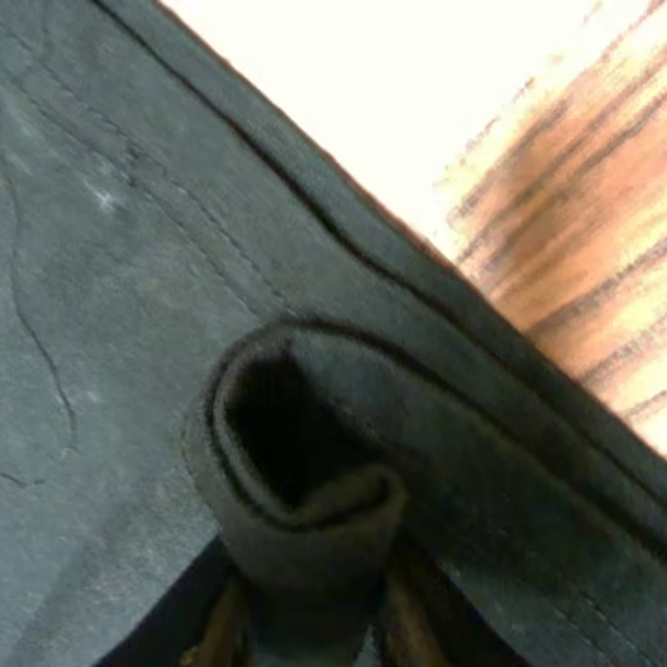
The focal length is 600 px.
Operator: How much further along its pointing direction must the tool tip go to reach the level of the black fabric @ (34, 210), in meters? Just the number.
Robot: 0.034
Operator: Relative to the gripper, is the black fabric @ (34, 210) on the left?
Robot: yes
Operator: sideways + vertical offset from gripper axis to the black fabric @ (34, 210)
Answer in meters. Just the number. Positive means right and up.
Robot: (-0.049, 0.046)
